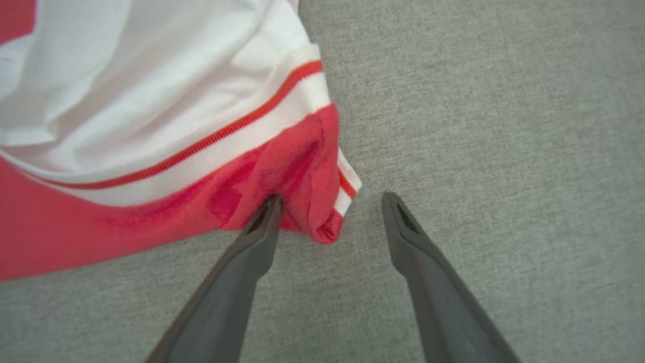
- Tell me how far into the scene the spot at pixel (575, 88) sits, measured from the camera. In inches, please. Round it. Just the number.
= 5
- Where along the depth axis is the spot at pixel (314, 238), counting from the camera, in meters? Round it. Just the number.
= 0.09
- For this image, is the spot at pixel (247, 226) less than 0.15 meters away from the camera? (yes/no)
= yes
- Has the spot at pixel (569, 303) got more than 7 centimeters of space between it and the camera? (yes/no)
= yes
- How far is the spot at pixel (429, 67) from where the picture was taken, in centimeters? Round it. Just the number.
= 12
